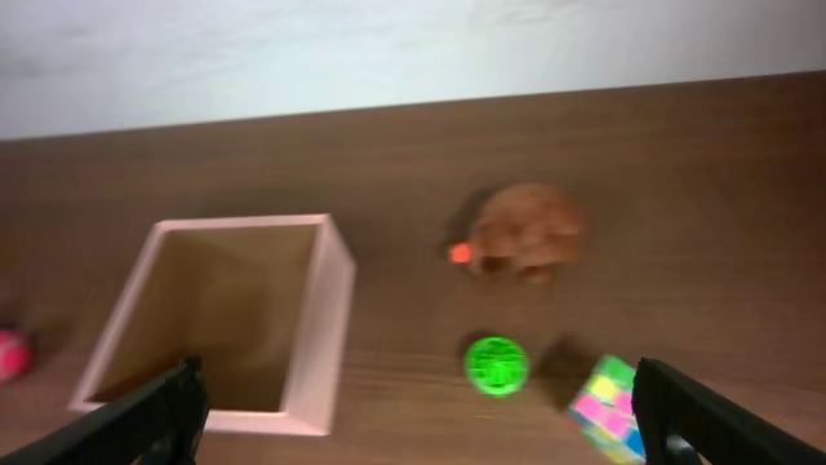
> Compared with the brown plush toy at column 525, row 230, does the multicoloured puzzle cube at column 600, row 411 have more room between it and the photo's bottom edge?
No
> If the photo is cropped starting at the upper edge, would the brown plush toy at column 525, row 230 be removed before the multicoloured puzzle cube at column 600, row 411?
Yes
